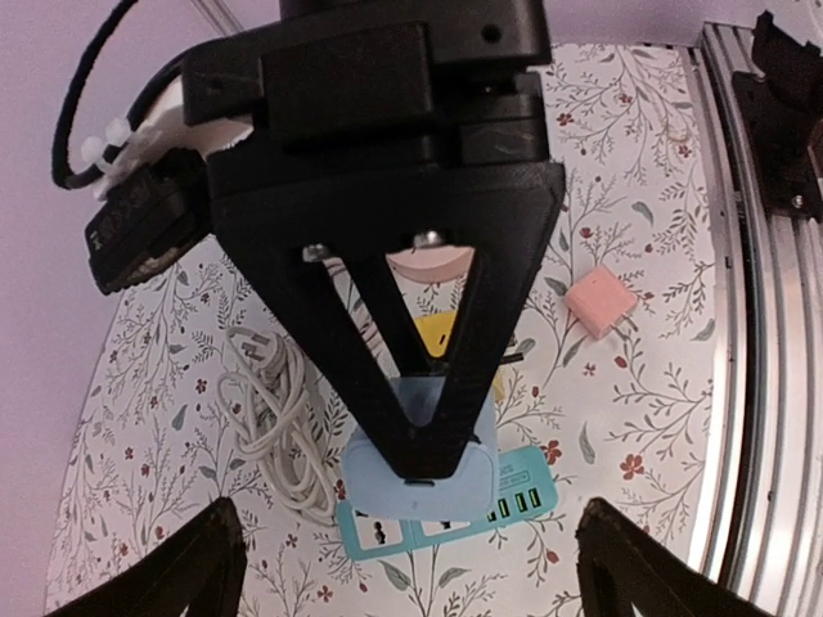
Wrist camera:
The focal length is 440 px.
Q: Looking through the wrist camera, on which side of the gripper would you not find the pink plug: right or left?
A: Left
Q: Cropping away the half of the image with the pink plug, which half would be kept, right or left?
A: Left
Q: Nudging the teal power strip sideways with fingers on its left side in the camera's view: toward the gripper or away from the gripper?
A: Away from the gripper
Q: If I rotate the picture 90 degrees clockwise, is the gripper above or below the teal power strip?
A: Above
